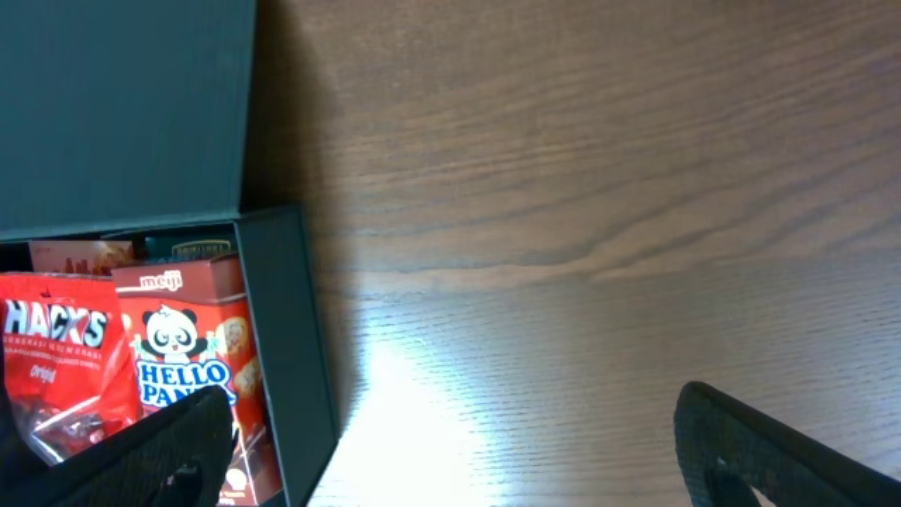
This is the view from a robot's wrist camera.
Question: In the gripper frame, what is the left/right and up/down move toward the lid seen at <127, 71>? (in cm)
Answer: Aligning the claw with the lid seen at <127, 71> in the gripper's own frame takes 18.5 cm to the left and 5.7 cm up.

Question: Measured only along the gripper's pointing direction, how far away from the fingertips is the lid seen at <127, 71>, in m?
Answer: The lid seen at <127, 71>: 0.206 m.

